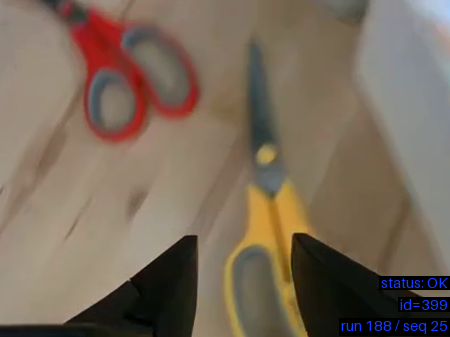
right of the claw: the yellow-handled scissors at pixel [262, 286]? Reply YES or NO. YES
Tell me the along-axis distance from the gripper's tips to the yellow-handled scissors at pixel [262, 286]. 70 mm
